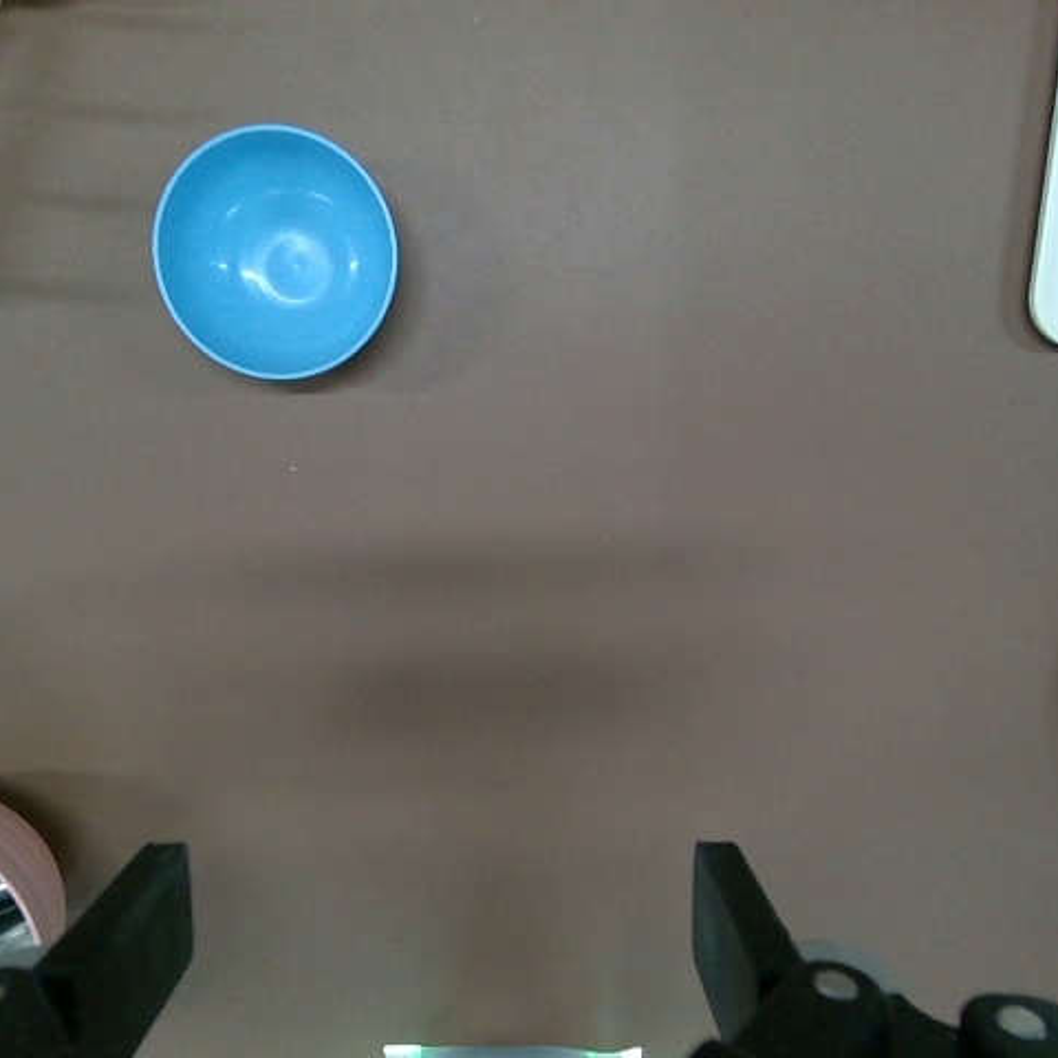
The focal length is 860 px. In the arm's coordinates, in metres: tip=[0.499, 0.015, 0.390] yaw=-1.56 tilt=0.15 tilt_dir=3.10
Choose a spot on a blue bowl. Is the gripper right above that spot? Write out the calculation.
Blue bowl: at (274, 225)
Spot straight below the gripper: (487, 489)
Error right in the image ≈ -0.120 m
Error up in the image ≈ 0.160 m
Image right, in the arm's axes = (cos(yaw), sin(yaw)) = (cos(-1.56), sin(-1.56)) = (0.011, -1.000)
Image up, in the arm's axes = (-sin(yaw), cos(yaw)) = (1.000, 0.011)
Move = error right × image right + error up × image up = -0.120 × (0.011, -1.000) + 0.160 × (1.000, 0.011) = (0.159, 0.122) m
Target = tip + move = (0.499, 0.015) + (0.159, 0.122) = (0.658, 0.137) m
Length of the move = √(0.159² + 0.122²) = 0.200 m
Lined up (within 0.02 m)? 0.200 ≥ 0.02, so no
